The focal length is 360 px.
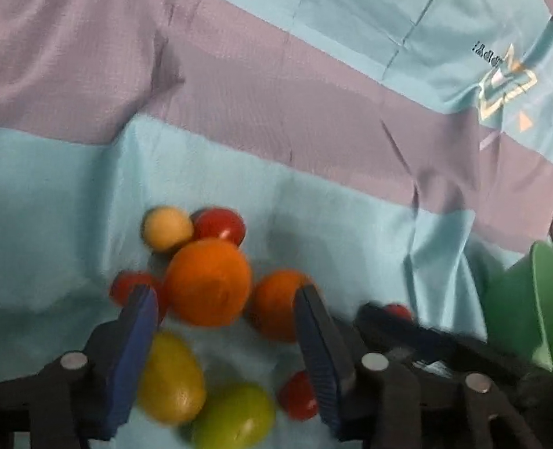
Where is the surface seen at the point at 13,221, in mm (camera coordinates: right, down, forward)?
(-137, 0, 150)

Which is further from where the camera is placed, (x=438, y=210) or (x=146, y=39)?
(x=438, y=210)

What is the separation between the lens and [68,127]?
19.6 cm

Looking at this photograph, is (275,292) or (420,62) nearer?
(275,292)

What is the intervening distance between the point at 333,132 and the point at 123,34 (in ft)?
0.614

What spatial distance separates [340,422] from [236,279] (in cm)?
10.5

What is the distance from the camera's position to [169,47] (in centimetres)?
23.8

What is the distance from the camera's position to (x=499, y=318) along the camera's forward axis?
0.268 meters

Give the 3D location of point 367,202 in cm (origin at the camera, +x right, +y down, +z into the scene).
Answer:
(7.1, -1.6, 27.1)

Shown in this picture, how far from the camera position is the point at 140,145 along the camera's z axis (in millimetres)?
189

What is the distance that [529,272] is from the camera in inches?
10.18

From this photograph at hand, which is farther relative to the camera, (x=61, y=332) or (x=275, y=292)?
(x=275, y=292)

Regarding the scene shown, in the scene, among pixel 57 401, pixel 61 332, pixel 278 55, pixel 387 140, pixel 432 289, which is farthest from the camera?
pixel 387 140

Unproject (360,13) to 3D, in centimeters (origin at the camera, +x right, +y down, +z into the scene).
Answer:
(9.1, -20.8, 30.6)

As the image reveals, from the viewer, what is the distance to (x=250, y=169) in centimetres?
22.3

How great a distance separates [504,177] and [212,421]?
485mm

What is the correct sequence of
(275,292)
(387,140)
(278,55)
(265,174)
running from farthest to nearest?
1. (387,140)
2. (278,55)
3. (265,174)
4. (275,292)

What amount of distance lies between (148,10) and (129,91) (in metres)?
0.079

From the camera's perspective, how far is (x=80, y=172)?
0.189 meters

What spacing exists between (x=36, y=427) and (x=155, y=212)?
0.139 metres

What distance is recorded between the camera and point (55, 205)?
170mm

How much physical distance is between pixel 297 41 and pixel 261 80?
67 mm

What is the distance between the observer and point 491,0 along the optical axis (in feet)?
1.029
